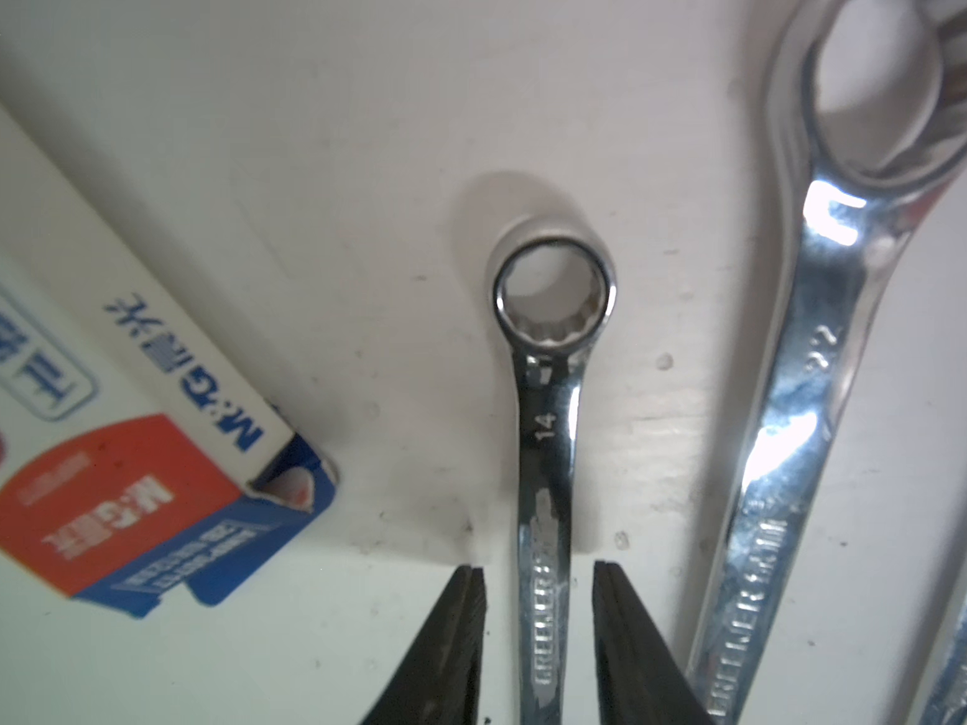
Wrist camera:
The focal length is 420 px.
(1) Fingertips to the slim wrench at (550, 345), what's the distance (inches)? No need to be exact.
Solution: about 2 in
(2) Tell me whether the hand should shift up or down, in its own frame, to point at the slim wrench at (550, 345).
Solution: up
